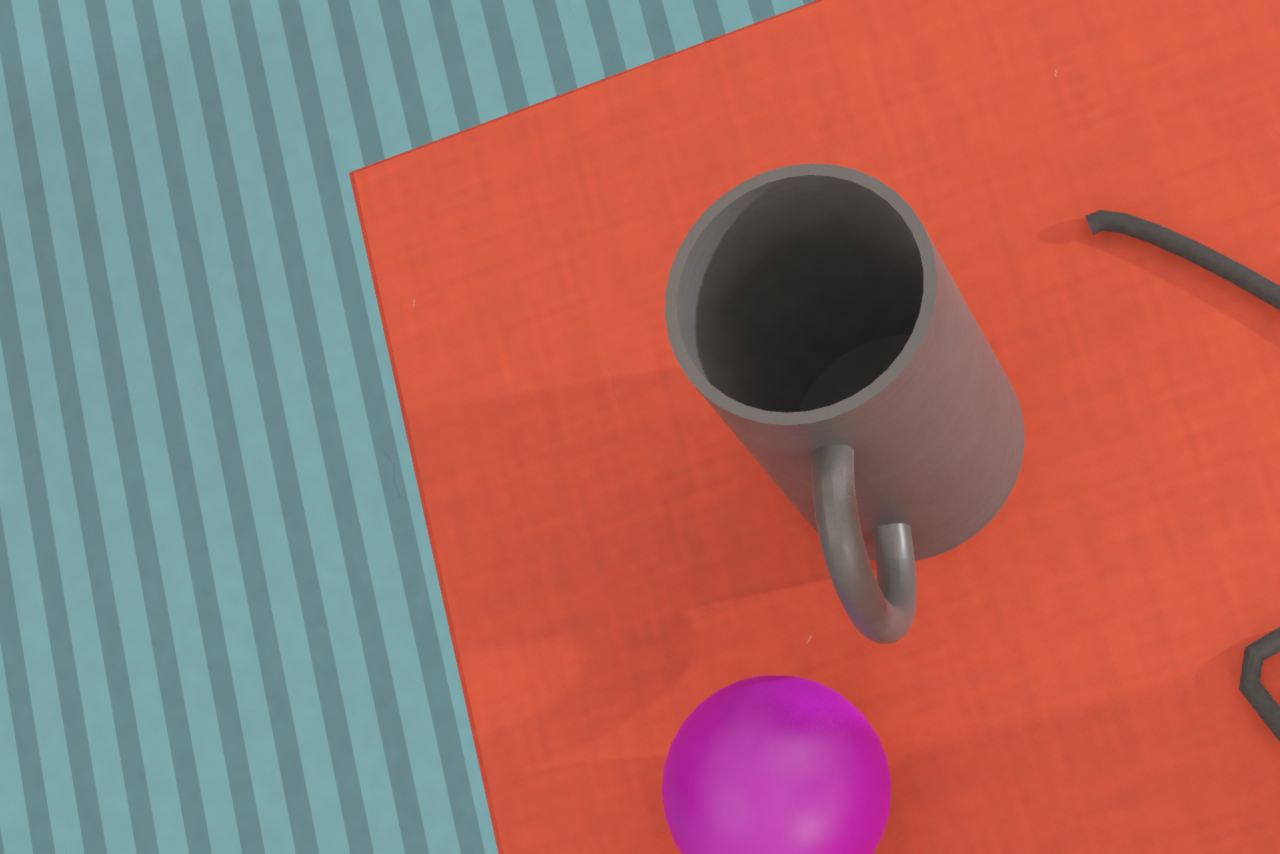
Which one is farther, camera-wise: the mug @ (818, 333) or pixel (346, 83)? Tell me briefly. Out of the mug @ (818, 333) and pixel (346, 83), the one further from the camera is pixel (346, 83).
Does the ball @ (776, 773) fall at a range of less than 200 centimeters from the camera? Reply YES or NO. YES
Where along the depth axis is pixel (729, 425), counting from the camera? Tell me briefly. From where the picture was taken, pixel (729, 425) is about 72.5 centimeters away.
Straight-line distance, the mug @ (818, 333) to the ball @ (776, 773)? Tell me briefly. The mug @ (818, 333) and the ball @ (776, 773) sit about 12.8 centimeters from each other.
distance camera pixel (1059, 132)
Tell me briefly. The distance between the lens and pixel (1059, 132) is 82.3 centimeters.
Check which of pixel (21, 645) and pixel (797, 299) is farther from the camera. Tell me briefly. Of the two, pixel (21, 645) and pixel (797, 299), the farther is pixel (21, 645).
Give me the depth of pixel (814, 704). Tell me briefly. From the viewpoint of this photo, pixel (814, 704) is 74.2 centimeters away.
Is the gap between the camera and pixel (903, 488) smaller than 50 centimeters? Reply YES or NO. NO
